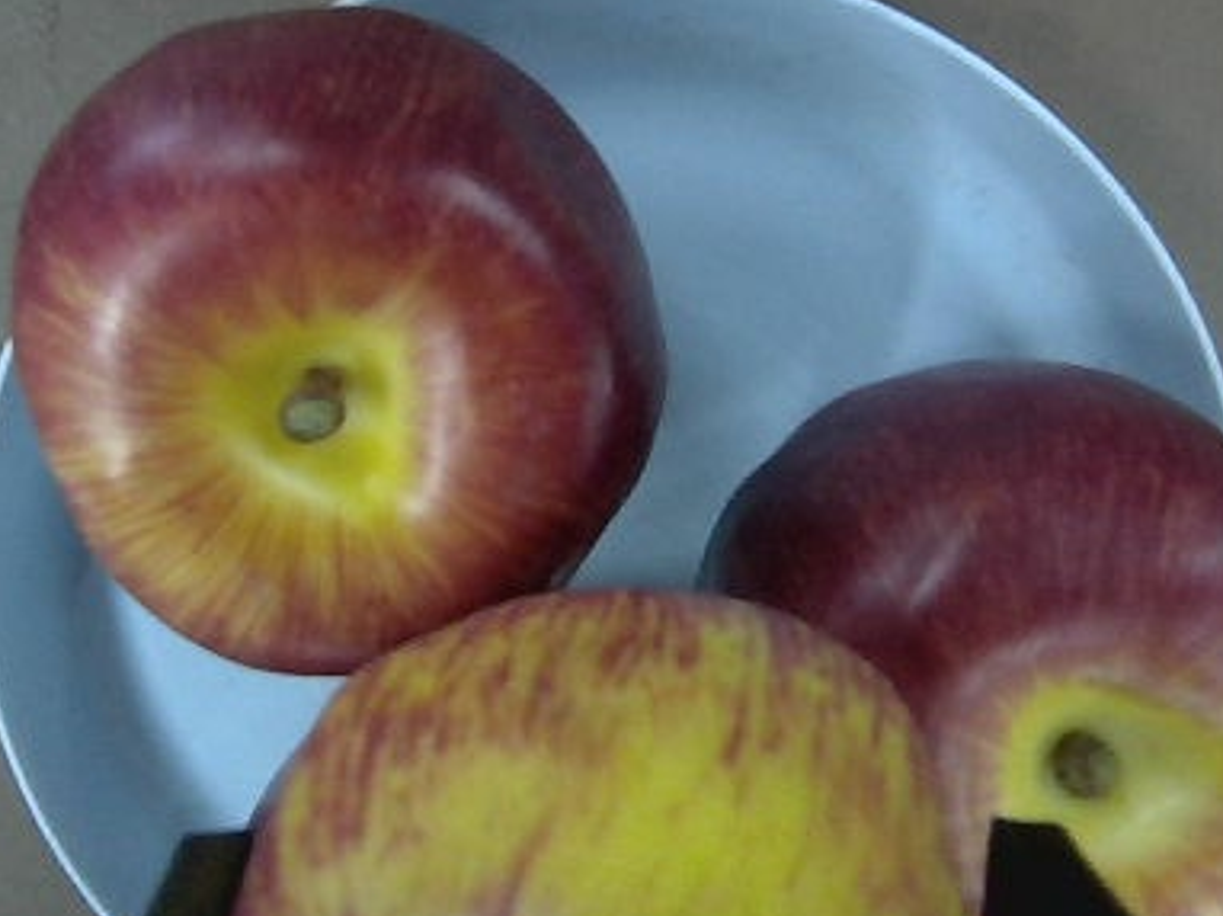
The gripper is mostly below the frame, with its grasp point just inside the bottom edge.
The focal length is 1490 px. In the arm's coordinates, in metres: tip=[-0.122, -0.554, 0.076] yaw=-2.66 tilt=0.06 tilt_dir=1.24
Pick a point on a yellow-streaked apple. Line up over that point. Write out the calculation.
Yellow-streaked apple: at (603, 853)
Spot straight below the gripper: (607, 644)
Gap right in the image ≈ -0.001 m
Gap up in the image ≈ 0.026 m, after correcting for the viewing angle (in raw pixels, the point is below the landing spot)
Image right, in the arm's axes = (cos(yaw), sin(yaw)) = (cos(-2.66), sin(-2.66)) = (-0.886, -0.463)
Image up, in the arm's axes = (-sin(yaw), cos(yaw)) = (0.463, -0.886)
Move = gap right * image right + gap up * image up = -0.001 * (-0.886, -0.463) + 0.026 * (0.463, -0.886) = (0.013, -0.023) m
Goal = tip + move = (-0.122, -0.554) + (0.013, -0.023) = (-0.109, -0.577) m
Distance to move = sqrt(0.013^2 + (-0.023)^2) = 0.026 m
Lined up before moving (within 0.02 m)? 0.026 >= 0.02, so no
